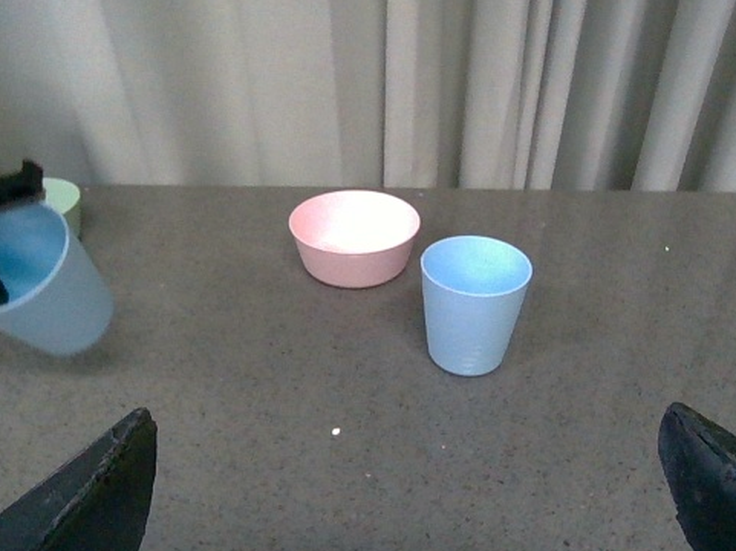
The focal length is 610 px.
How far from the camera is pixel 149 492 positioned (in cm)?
9.4

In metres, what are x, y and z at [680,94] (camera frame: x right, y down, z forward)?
(0.338, -0.196, 0.666)

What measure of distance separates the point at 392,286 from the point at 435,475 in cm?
21.6

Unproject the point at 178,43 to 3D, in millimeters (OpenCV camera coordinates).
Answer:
(-210, -256, 670)

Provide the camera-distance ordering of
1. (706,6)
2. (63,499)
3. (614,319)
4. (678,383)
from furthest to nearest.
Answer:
(706,6) > (614,319) > (678,383) > (63,499)

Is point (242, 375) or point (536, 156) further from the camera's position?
point (536, 156)

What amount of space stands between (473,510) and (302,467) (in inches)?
4.28

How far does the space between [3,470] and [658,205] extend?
68.9cm

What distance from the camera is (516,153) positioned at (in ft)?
2.339

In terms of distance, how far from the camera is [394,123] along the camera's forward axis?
2.273 feet

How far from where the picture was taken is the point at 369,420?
419mm

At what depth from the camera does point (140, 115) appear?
69.8cm

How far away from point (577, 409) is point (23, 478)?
370 mm

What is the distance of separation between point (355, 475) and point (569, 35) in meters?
0.487

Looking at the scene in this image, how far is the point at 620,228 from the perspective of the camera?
66.1 cm

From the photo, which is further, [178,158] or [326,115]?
[178,158]

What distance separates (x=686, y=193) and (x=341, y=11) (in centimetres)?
45.8

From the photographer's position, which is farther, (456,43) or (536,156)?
(536,156)

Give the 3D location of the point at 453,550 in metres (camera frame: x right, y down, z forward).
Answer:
(0.048, 0.153, 0.337)

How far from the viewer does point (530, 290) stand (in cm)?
55.8

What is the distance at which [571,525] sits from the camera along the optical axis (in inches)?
13.81

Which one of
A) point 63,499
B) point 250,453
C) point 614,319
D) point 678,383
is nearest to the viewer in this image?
point 63,499

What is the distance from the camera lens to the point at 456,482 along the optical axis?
0.375 meters
